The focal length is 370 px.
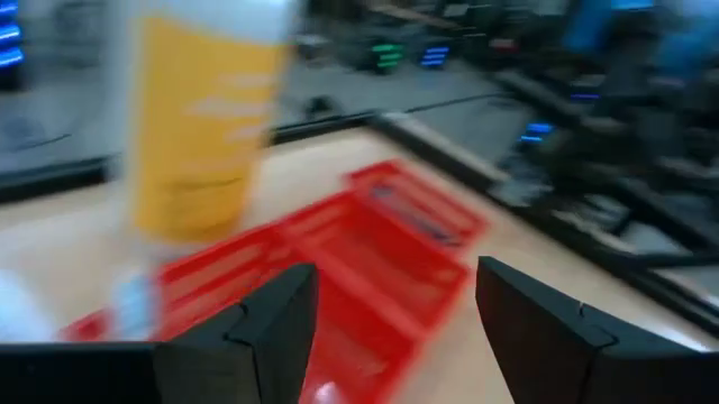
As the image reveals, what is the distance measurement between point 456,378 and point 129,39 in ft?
1.14

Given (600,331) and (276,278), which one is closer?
(600,331)

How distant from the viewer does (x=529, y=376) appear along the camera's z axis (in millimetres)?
77

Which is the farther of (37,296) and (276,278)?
(37,296)

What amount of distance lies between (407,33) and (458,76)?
98.1 centimetres

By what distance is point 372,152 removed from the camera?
62.9 centimetres

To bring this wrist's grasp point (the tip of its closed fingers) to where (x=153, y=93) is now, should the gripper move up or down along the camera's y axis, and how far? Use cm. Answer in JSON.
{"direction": "up", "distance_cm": 9.0}

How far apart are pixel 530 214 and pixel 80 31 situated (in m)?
3.14

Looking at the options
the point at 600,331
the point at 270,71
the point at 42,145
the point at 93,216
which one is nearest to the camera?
the point at 600,331

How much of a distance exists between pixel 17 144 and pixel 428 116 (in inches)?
131.06

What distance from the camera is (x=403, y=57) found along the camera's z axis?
5.08 metres

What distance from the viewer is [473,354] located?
0.34m

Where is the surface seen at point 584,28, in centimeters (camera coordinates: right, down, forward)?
(60.1, -48.0, 97.5)

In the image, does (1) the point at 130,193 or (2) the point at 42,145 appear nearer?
(1) the point at 130,193

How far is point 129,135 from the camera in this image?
25.1 cm

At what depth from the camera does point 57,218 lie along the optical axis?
0.29 meters

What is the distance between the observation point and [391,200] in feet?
1.57

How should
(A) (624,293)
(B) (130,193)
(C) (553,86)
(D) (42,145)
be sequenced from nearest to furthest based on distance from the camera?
(B) (130,193)
(A) (624,293)
(C) (553,86)
(D) (42,145)

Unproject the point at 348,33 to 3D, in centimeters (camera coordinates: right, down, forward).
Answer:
(-18.3, -231.4, 485.5)

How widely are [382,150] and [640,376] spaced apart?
1.991ft

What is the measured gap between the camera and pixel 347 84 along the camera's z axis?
13.103ft

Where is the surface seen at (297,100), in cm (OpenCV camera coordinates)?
(-57.4, -92.6, 319.6)

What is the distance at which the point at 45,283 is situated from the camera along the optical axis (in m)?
0.25

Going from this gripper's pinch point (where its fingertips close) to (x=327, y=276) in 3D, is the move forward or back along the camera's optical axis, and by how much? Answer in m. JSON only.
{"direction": "forward", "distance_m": 0.166}

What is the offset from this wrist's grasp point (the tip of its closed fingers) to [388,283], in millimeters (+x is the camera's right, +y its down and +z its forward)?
(15, 59, 255)

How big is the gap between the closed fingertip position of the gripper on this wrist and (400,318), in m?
0.16

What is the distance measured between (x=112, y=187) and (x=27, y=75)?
2428mm
